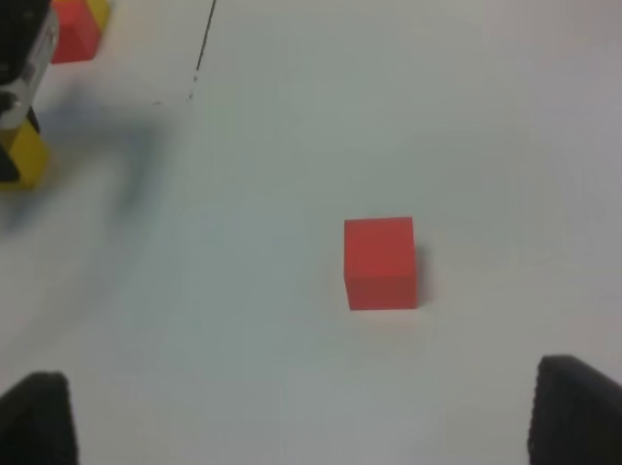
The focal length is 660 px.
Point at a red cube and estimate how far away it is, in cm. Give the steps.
Position in the image: (380, 262)
Edge pixels: (379, 218), (382, 309)
Span in the image = √((382 − 379)² + (309 − 218)²) = 91 px
Physical span ≈ 5.3 cm
Distance = focal length × physical span / span in the image = 660 × 5.3 / 91 = 38.4 cm
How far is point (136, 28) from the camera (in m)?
0.610
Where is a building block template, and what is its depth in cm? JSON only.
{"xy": [75, 15], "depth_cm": 56.4}
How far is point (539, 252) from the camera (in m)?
0.398
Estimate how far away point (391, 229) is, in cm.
38.6
